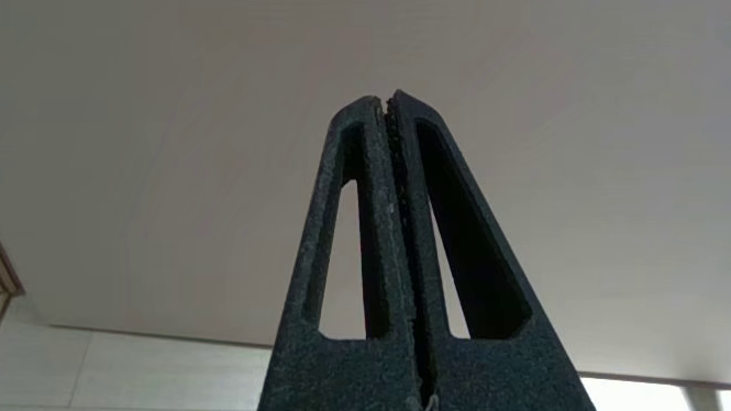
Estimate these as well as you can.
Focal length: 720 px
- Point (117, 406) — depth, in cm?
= 87.4
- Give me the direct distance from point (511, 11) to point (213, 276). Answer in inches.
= 18.4
